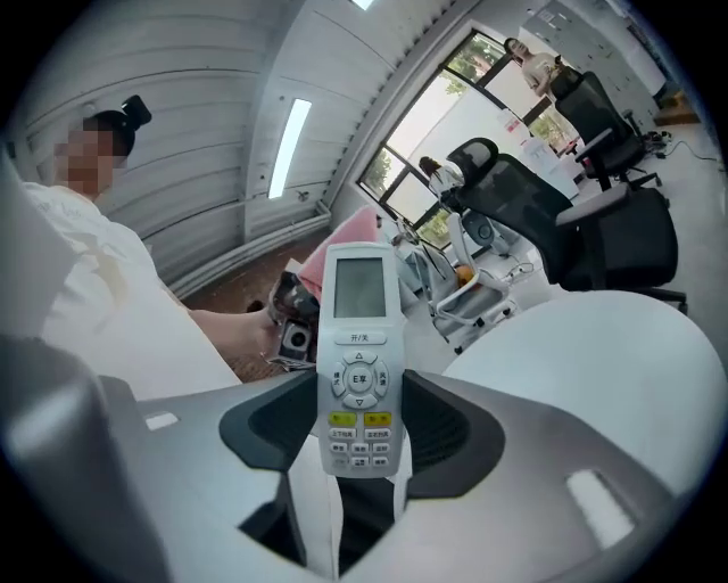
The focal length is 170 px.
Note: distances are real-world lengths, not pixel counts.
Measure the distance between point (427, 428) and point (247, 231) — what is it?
9.203 feet

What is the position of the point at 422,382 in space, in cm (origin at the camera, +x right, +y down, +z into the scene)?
(3.0, 4.5, 7.5)

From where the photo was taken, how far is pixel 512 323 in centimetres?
30.2

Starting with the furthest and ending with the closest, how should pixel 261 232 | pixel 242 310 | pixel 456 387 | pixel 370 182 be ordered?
pixel 370 182
pixel 261 232
pixel 242 310
pixel 456 387

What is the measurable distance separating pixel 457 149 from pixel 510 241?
74.95 inches

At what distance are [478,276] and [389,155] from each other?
2872mm

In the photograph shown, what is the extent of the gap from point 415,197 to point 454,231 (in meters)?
2.31

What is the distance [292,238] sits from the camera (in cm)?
297.6

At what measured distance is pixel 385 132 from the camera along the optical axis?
2255mm

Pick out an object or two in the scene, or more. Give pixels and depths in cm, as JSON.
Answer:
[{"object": "remote", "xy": [360, 342], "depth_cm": 9.5}]

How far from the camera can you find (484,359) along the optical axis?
0.989ft

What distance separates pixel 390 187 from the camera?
113.36 inches

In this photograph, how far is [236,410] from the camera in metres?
0.04

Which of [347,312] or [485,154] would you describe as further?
[485,154]

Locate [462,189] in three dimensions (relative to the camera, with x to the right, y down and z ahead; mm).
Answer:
(445, -437, 634)

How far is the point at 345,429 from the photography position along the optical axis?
8.0cm

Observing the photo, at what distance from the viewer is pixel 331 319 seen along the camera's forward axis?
0.10 meters

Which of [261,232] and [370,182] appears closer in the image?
[261,232]
